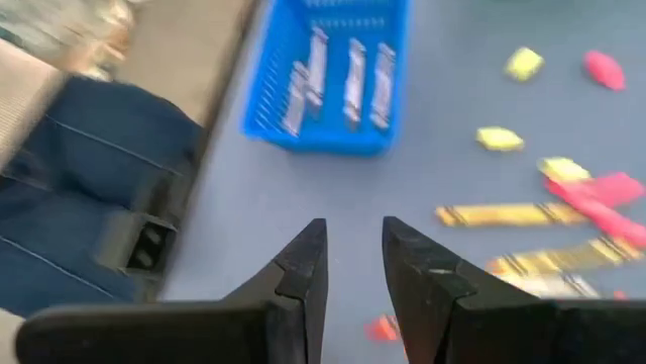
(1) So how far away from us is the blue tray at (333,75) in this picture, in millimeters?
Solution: Approx. 306 mm
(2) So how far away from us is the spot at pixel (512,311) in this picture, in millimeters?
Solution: Approx. 42 mm
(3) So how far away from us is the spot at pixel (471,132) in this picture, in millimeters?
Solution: Approx. 258 mm
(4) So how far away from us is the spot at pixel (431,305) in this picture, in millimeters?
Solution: Approx. 67 mm
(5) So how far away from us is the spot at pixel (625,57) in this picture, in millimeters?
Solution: Approx. 250 mm
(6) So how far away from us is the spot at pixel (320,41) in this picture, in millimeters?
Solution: Approx. 316 mm
